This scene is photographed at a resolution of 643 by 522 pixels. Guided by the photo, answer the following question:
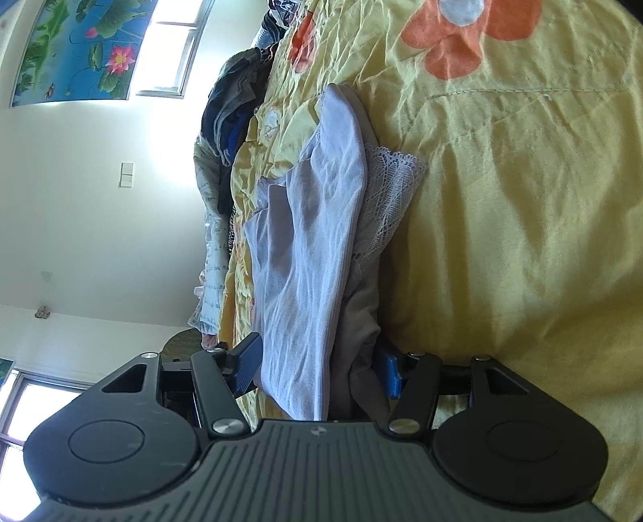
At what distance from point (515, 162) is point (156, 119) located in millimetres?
2157

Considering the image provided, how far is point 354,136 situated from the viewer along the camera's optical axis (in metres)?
0.15

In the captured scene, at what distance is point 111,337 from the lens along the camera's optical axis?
74.52 inches

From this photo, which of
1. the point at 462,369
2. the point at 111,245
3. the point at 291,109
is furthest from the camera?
the point at 111,245

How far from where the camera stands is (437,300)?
12.1 centimetres

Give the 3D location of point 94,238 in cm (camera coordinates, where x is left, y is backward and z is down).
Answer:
(165.8, -174.9, -23.3)

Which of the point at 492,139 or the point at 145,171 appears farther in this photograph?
the point at 145,171

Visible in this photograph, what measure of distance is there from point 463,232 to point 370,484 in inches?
3.85

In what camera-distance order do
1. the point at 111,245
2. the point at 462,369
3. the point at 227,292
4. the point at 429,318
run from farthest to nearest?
the point at 111,245, the point at 227,292, the point at 429,318, the point at 462,369

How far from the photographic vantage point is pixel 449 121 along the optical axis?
0.11 meters

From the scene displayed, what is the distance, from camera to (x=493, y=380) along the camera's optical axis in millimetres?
79

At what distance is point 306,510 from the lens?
0.04m

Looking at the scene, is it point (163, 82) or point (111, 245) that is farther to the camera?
point (111, 245)

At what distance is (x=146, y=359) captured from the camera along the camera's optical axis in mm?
78

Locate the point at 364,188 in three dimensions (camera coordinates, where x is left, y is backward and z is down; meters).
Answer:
(-0.021, -0.135, -0.038)

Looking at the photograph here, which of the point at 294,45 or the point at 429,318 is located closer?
the point at 429,318

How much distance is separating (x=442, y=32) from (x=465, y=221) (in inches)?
4.04

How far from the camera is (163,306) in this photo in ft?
7.12

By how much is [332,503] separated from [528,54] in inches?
5.68

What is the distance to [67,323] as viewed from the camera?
1.79 meters

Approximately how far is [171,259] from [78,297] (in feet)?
3.04

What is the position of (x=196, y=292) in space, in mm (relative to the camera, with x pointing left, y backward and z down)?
(696, -1600, 126)

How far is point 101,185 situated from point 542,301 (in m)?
2.31
